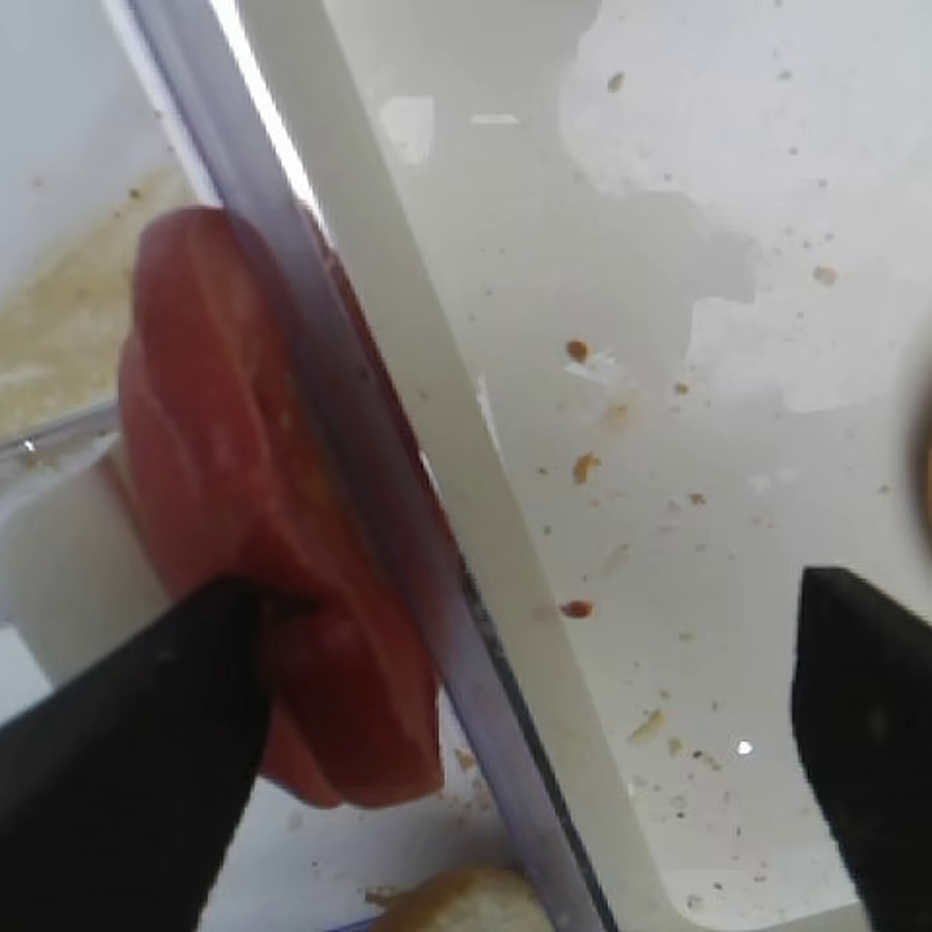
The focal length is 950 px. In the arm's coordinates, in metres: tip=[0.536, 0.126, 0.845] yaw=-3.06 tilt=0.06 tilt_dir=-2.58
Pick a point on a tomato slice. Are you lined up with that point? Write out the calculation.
Tomato slice: pixel (241, 496)
Going straight down, the gripper lands at: (511, 459)
Gap right in the picture ≈ -0.036 m
Gap up in the picture ≈ 0.019 m (measured in the arm's xy plane; from this camera angle, the point appears below the landing spot)
Picture right, in the arm's axes = (cos(yaw), sin(yaw)) = (cos(-3.06), sin(-3.06)) = (-0.997, -0.082)
Picture up, in the arm's axes = (-sin(yaw), cos(yaw)) = (0.082, -0.997)
Move = gap right × picture right + gap up × picture up = -0.036 × (-0.997, -0.082) + 0.019 × (0.082, -0.997) = (0.037, -0.016) m
Target = tip + move = (0.536, 0.126) + (0.037, -0.016) = (0.573, 0.110) m
Length of the move = √(0.037² + (-0.016)²) = 0.040 m
Lined up (within 0.02 m)? 0.040 ≥ 0.02, so no
